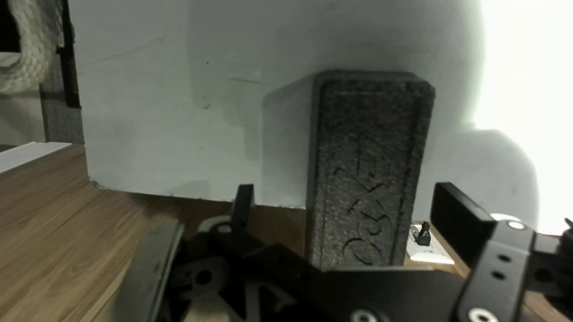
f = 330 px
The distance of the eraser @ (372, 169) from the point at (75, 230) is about 25.4 inches.
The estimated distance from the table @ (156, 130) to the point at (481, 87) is 6.7 inches.
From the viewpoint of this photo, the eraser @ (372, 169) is 5.9 inches away.
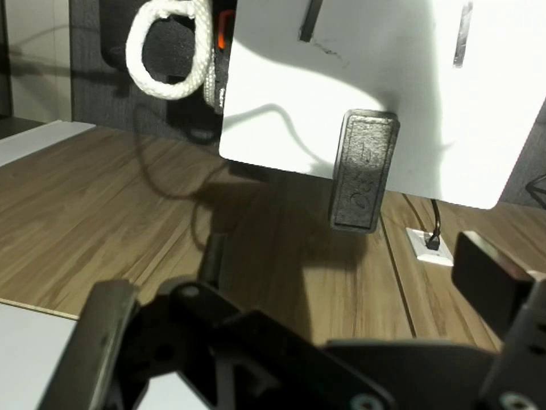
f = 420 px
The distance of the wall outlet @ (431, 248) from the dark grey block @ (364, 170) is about 23.5 inches.
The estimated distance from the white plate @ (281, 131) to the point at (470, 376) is 14.8 inches.
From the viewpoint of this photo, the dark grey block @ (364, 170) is 16.4 inches away.
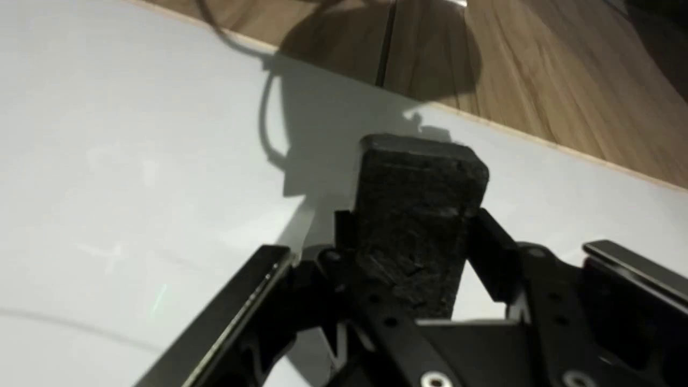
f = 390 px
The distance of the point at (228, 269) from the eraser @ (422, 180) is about 7.9 inches.
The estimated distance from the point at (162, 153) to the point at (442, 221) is 11.1 inches.
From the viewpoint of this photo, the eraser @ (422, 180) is 5.8 inches away.
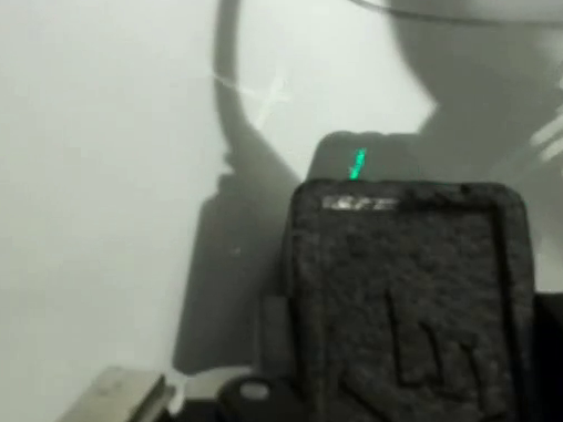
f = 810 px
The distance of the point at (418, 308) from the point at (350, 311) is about 0.5 inches.
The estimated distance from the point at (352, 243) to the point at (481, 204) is 1.1 inches.
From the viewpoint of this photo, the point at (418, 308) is 6.1 inches away.
